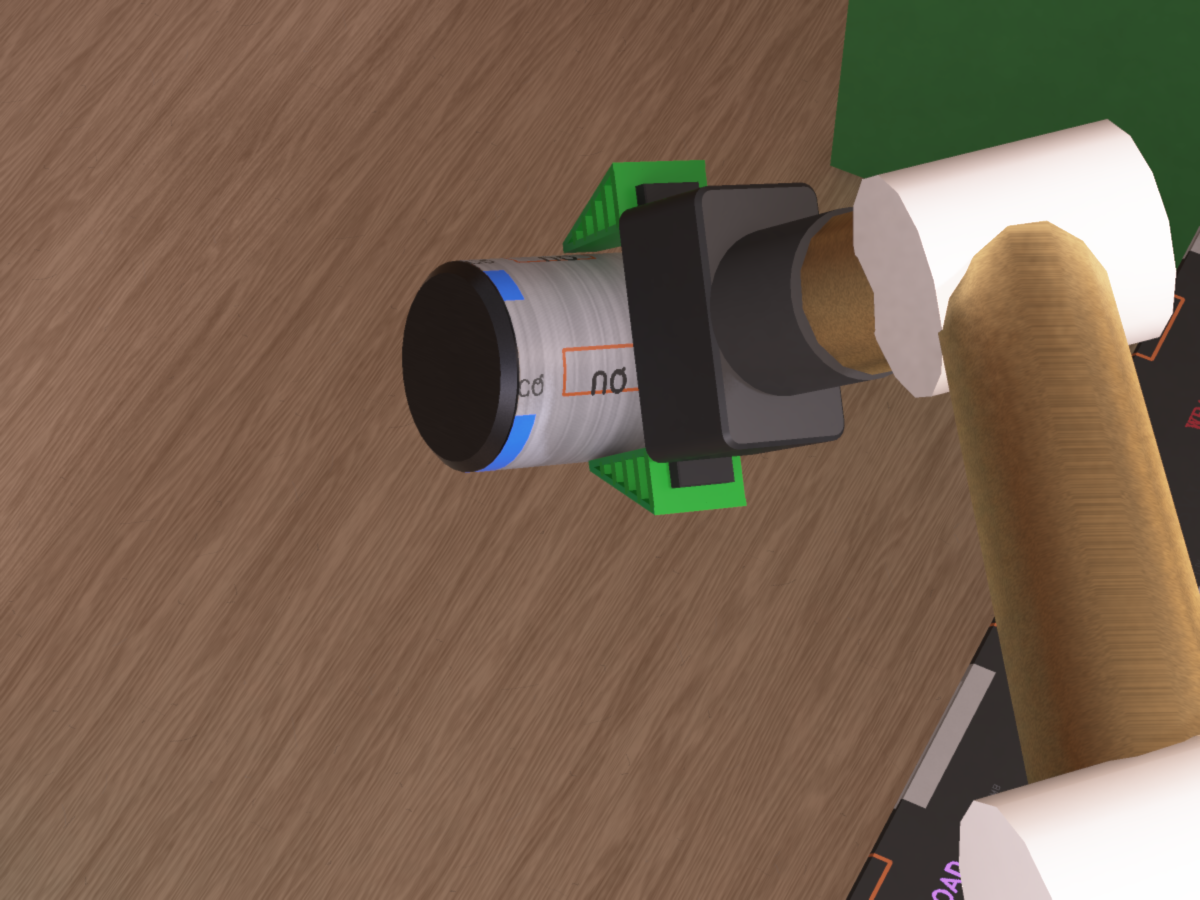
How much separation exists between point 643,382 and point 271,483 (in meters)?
1.58

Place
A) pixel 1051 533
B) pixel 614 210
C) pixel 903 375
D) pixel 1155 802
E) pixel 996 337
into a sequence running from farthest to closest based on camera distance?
pixel 614 210 → pixel 903 375 → pixel 996 337 → pixel 1051 533 → pixel 1155 802

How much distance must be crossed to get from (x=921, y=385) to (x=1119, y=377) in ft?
0.31

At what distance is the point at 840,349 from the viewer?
40.13 inches

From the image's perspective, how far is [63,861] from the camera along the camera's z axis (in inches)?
95.85

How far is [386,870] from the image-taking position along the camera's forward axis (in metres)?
2.44

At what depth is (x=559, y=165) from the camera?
2882 mm

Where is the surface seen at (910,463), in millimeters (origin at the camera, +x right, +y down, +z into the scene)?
(254, 11, 2685)

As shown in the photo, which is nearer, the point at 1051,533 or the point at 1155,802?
the point at 1155,802

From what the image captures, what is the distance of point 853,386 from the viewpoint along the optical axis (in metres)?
2.73

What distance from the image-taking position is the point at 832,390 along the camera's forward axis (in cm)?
108.7

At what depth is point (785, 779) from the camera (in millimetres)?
2493

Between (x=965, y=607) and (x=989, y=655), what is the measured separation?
117.0 centimetres

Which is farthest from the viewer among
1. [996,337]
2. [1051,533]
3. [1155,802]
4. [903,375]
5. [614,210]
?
[614,210]

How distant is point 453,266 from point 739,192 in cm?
11.9

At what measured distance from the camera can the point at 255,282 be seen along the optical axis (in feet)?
9.15

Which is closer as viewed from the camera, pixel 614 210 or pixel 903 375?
pixel 903 375

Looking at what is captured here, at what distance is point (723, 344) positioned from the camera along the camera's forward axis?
1.06 metres

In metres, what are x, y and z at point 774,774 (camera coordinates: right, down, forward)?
(0.133, 0.247, 2.496)

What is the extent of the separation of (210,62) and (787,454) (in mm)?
668

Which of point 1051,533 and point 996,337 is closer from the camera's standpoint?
point 1051,533

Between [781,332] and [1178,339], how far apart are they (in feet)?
1.84

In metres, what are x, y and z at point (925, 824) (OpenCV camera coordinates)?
(0.137, 0.157, 1.379)
